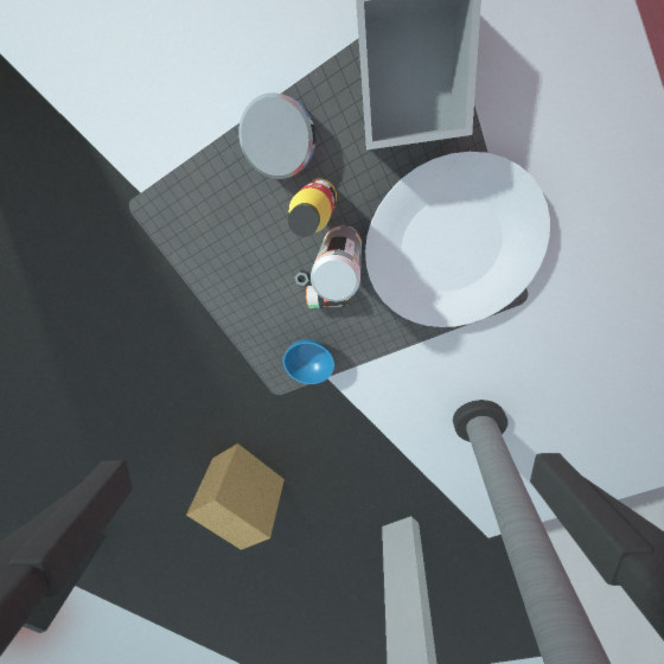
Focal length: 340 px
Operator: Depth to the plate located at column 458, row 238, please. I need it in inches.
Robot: 17.7 inches
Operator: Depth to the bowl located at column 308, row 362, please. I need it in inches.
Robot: 22.7 inches
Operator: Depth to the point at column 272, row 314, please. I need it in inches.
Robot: 21.3 inches
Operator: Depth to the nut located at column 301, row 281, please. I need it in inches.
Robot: 19.7 inches
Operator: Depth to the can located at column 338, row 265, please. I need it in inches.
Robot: 13.7 inches
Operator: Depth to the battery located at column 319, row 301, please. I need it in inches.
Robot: 19.1 inches
